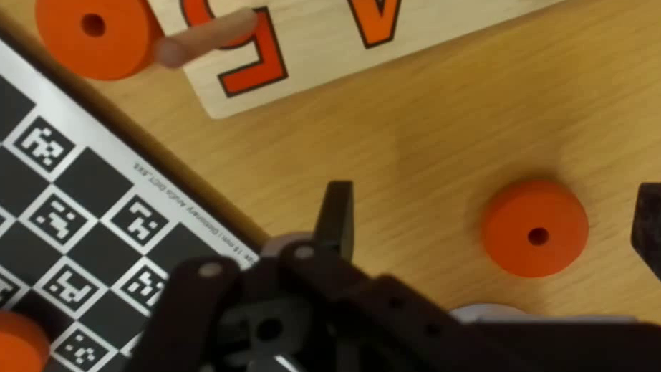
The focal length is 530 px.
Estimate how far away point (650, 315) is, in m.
0.21
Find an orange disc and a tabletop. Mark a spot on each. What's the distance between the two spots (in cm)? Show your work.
Orange disc: pixel (535, 219), depth ≈ 18.4 cm
Tabletop: pixel (652, 81), depth ≈ 17.6 cm
Offset across the image ≈ 6.0 cm
Depth offset = 18.4 - 17.6 = 0.8 cm
Total distance = sqrt(offset across the image^2 + depth offset^2) = sqrt(6.0^2 + 0.8^2) = 6.1 cm
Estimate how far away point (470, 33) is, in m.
0.17
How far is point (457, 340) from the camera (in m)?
0.08
